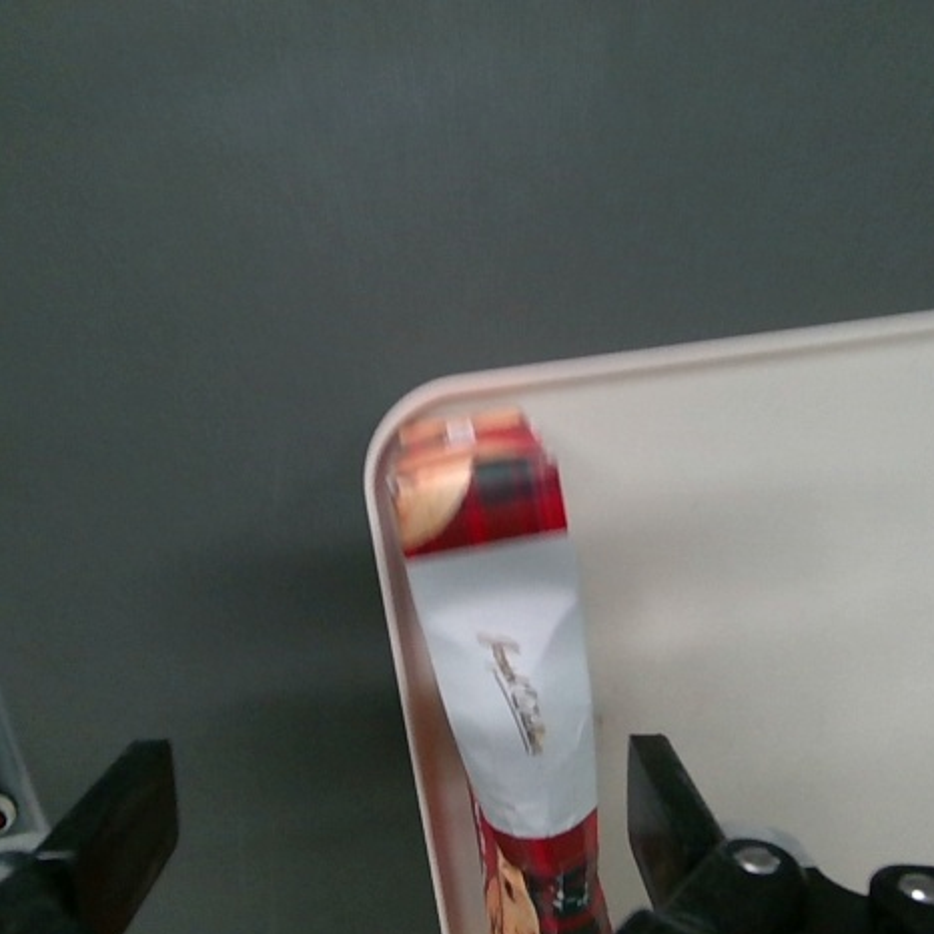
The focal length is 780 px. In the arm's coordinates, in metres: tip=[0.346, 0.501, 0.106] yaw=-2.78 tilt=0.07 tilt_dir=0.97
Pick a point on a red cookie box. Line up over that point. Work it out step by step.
Red cookie box: at (500, 662)
Going straight down, the gripper lands at: (433, 578)
Gap right in the picture: about 0.023 m
Gap up in the picture: about 0.006 m, after correcting for the viewing angle (in raw pixels, the point is below the landing spot)
Picture right, in the arm's axes = (cos(yaw), sin(yaw)) = (cos(-2.78), sin(-2.78)) = (-0.935, -0.354)
Picture up, in the arm's axes = (-sin(yaw), cos(yaw)) = (0.354, -0.935)
Move = gap right * picture right + gap up * picture up = 0.023 * (-0.935, -0.354) + 0.006 * (0.354, -0.935) = (-0.019, -0.014) m
Goal = tip + move = (0.346, 0.501) + (-0.019, -0.014) = (0.327, 0.487) m
Length of the move = sqrt((-0.019)^2 + (-0.014)^2) = 0.024 m
Lined up before moving (within 0.02 m)? 0.024 >= 0.02, so no
